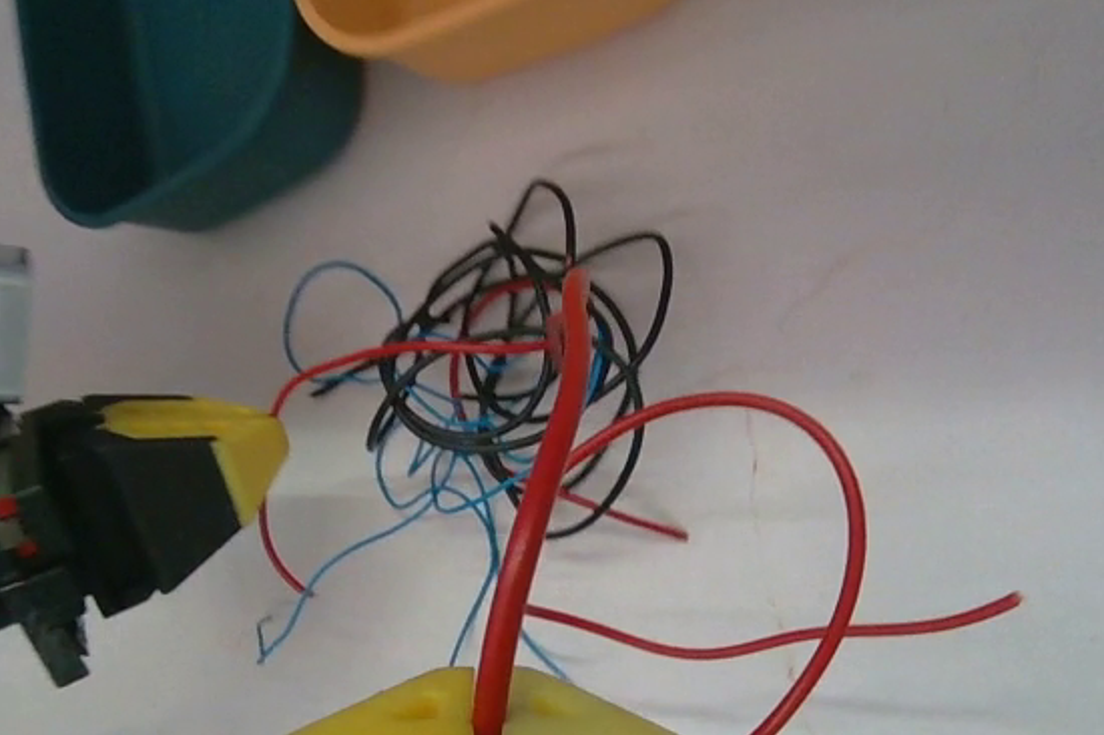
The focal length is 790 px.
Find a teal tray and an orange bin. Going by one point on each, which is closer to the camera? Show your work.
Teal tray: pixel (185, 97), depth ≈ 42.0 cm
Orange bin: pixel (452, 13), depth ≈ 26.6 cm
Depths: 26.6 < 42.0
Answer: orange bin
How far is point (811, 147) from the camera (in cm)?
27.3
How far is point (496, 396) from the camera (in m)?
0.33
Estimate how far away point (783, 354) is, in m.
0.28
